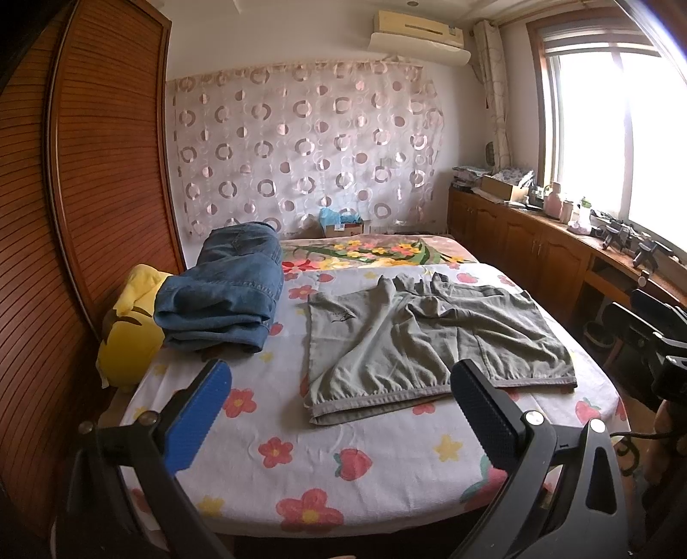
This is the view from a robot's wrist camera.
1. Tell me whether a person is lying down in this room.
No, nobody is lying down in the room.
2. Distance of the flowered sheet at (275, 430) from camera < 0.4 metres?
yep
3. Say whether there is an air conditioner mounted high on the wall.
Yes, near the ceiling.
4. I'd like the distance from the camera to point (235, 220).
2.05 metres
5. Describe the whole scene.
A bedroom has a flower-patterned covering over a large flat surface, with a grey-green garment spread out on it and folded blue denim to the left. A wooden cabinet with items on top runs beneath a bright window on the right, and slatted wooden doors stand on the left. Two dark gripper jaws reach in from the bottom of the view.
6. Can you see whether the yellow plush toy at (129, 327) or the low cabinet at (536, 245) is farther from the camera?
the low cabinet
